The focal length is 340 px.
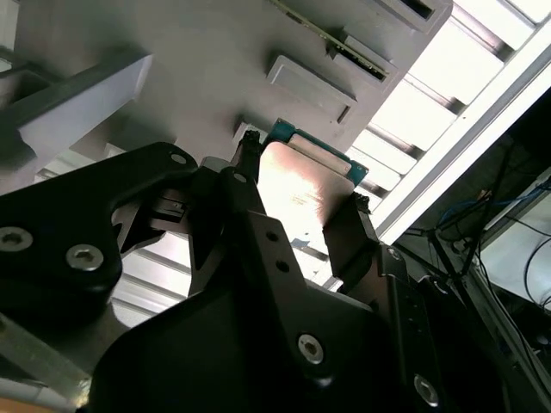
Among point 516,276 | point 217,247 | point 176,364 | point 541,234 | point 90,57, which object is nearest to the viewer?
point 176,364

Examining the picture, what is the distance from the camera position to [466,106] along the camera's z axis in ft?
0.751

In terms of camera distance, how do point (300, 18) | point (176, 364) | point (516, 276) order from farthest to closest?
point (516, 276), point (300, 18), point (176, 364)

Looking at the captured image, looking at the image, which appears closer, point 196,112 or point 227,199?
point 227,199

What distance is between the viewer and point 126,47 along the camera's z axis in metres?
0.208

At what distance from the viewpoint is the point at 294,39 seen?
0.663 ft

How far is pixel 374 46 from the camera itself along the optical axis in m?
0.202

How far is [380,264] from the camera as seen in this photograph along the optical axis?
10.9cm

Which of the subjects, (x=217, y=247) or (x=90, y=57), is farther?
(x=90, y=57)

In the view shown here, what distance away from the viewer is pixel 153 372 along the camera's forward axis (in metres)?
0.054

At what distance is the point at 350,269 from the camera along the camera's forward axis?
0.428 feet

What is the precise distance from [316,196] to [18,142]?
0.107 meters

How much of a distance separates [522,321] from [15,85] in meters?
1.937

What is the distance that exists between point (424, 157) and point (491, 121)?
4.8 cm

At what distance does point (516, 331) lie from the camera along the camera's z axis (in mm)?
985

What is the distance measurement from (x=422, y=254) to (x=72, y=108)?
4.230 feet

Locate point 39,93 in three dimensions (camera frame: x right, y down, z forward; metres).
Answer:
(-0.090, -0.043, 0.129)

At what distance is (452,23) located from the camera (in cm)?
20.0

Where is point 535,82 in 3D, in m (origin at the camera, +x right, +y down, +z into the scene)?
(0.169, -0.079, 0.217)

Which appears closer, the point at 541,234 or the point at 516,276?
the point at 541,234

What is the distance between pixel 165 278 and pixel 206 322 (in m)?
0.282

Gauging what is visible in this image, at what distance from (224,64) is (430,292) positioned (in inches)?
6.89

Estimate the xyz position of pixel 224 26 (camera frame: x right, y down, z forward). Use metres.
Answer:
(-0.029, -0.105, 0.200)
